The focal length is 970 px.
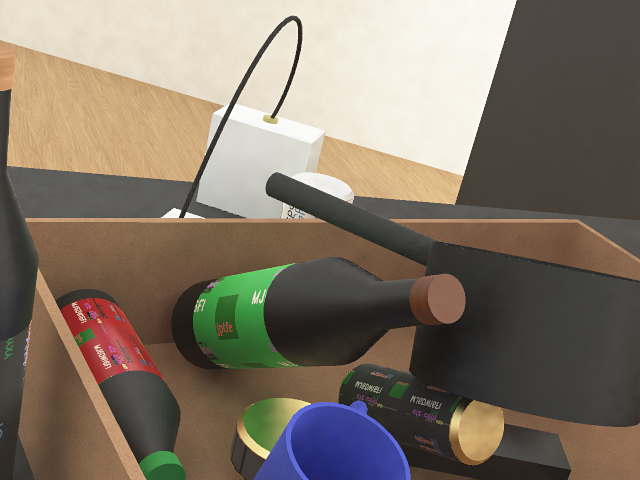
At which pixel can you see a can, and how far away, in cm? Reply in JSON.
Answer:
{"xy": [425, 413], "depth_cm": 68.1}

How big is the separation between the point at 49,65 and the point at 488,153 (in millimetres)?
2072

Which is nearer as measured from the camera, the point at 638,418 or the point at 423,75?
the point at 638,418

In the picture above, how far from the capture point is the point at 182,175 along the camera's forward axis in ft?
10.12

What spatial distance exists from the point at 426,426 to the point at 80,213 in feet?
1.74

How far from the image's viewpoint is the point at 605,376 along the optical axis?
61.8 centimetres

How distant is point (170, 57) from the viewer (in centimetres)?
387.3

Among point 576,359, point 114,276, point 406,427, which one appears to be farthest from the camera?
point 114,276

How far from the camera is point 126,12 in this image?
12.640 feet

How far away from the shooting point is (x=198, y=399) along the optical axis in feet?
2.55

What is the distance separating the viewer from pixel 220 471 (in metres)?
0.70

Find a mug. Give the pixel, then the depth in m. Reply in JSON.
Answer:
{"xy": [335, 447], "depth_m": 0.596}

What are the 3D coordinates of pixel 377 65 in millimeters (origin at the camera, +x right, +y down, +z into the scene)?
(219, -665, 3685)

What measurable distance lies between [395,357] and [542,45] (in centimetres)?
159.8

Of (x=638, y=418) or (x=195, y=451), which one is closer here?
(x=638, y=418)

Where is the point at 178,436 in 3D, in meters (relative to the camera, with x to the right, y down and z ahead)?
(-0.106, 0.148, 0.727)

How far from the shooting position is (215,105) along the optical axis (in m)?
3.86

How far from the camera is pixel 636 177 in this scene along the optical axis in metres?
2.00

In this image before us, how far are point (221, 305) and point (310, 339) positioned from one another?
0.370 feet
